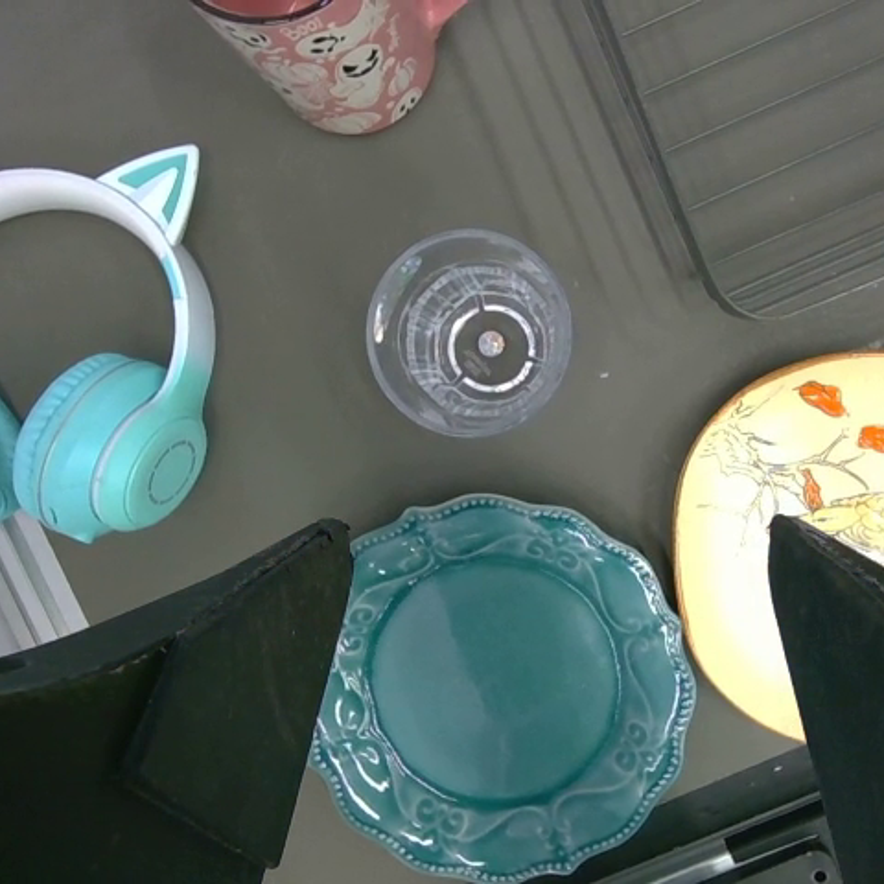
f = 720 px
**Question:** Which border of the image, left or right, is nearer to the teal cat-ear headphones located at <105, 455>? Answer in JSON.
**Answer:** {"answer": "left"}

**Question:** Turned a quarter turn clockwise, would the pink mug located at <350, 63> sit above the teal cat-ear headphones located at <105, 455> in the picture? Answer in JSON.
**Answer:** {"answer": "no"}

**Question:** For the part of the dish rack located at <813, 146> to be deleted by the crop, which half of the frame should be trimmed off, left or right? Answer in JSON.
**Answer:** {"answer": "right"}

